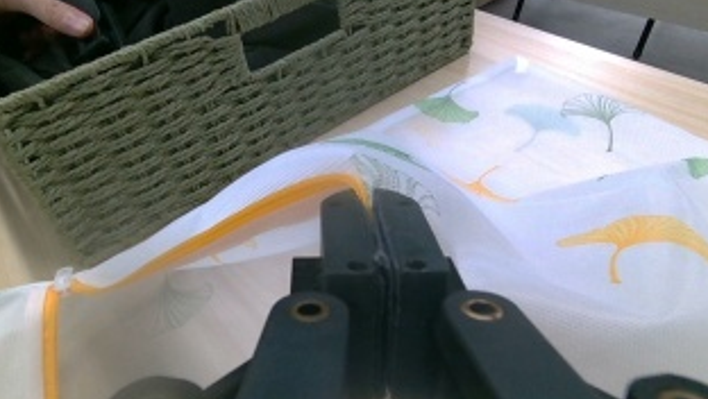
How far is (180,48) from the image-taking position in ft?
0.92

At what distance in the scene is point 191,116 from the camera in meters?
0.30

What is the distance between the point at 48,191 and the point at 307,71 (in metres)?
0.18

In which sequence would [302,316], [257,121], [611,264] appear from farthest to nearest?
[257,121] → [611,264] → [302,316]

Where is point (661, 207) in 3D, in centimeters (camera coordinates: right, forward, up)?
(17.6, 29.3, -0.5)

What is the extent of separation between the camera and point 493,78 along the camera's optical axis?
0.42 metres

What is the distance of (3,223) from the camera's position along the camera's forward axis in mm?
344

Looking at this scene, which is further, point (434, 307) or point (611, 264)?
point (611, 264)

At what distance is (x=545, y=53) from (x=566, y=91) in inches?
2.62

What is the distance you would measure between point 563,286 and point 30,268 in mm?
326

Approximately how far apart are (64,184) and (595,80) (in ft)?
1.31

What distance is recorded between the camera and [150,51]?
0.27m

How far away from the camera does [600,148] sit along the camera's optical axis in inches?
13.76

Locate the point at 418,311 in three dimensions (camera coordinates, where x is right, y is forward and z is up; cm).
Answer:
(1.0, 8.1, -1.8)

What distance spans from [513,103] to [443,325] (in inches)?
13.95

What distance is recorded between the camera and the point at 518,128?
14.68 inches

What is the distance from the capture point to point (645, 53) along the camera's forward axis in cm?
153.8

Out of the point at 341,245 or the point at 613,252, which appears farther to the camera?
the point at 613,252

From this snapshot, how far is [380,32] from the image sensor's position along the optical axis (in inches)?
14.72

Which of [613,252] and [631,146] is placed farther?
[631,146]

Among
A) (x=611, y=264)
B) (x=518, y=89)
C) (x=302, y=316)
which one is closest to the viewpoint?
(x=302, y=316)

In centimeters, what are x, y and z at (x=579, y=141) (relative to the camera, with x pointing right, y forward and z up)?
(15.8, 35.6, 4.1)

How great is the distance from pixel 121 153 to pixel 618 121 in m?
0.34
